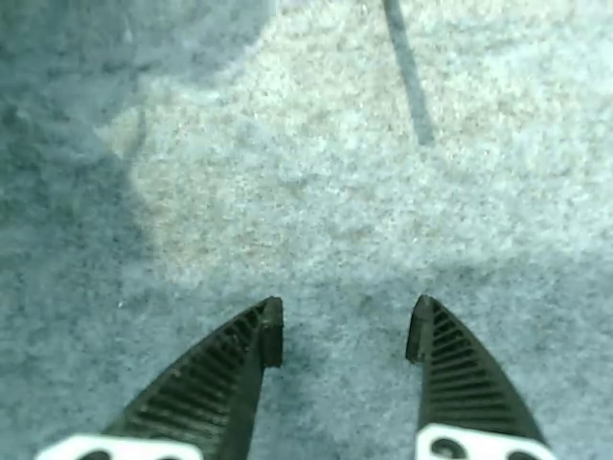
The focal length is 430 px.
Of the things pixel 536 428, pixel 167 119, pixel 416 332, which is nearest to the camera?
pixel 536 428

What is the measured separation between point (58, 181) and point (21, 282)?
31 millimetres

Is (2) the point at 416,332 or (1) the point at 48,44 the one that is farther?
(1) the point at 48,44

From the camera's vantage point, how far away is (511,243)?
0.413 ft

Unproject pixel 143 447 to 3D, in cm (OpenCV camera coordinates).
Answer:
(-2.9, 3.6, 7.2)

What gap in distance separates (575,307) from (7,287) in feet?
0.540

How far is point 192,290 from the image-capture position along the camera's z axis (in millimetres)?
126

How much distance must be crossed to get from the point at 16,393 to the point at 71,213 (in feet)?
0.176

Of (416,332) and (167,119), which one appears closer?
(416,332)

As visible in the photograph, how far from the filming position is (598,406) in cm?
12.3

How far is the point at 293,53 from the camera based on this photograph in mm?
132

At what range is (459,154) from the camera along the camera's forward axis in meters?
0.128

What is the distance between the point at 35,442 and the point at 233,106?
0.112 m

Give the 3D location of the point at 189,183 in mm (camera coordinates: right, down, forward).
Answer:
(-38, -14, 128)

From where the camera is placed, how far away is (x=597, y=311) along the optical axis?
0.124 metres

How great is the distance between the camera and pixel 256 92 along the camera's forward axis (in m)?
0.130

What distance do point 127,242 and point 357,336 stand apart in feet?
0.238

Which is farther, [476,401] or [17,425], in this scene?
[17,425]

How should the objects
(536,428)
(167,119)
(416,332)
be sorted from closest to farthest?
1. (536,428)
2. (416,332)
3. (167,119)

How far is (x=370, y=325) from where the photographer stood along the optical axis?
0.125 metres

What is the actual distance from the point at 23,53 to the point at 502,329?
166mm

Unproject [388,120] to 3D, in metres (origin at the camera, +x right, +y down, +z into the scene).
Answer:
(0.021, -0.033, 0.129)

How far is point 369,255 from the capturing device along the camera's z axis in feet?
0.413
